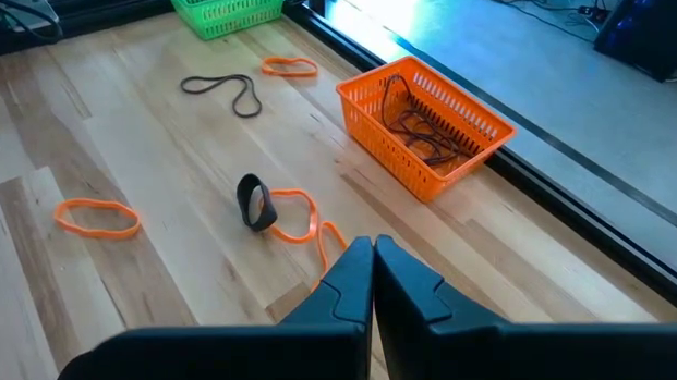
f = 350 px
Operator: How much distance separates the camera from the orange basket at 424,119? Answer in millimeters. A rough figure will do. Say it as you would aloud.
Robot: Four hundred fourteen millimetres
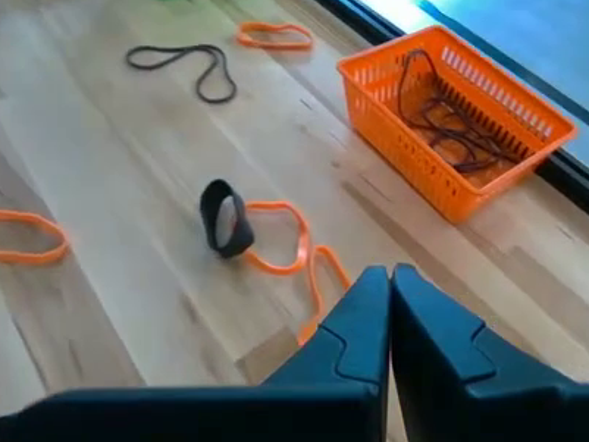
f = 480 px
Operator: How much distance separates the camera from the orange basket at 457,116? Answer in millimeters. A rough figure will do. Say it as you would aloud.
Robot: Three hundred ninety-seven millimetres
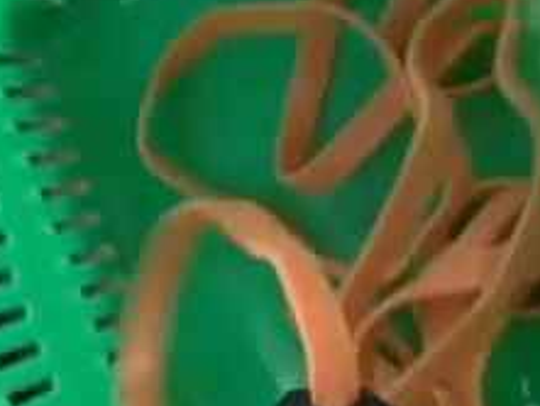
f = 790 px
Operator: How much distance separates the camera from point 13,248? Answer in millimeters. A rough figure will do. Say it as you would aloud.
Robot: One hundred forty-four millimetres
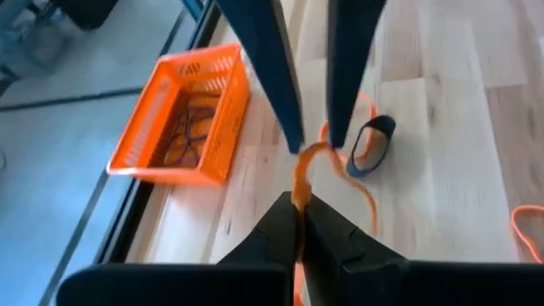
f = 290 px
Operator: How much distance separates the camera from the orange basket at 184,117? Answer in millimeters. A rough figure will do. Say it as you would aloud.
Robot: Three hundred fifty-five millimetres
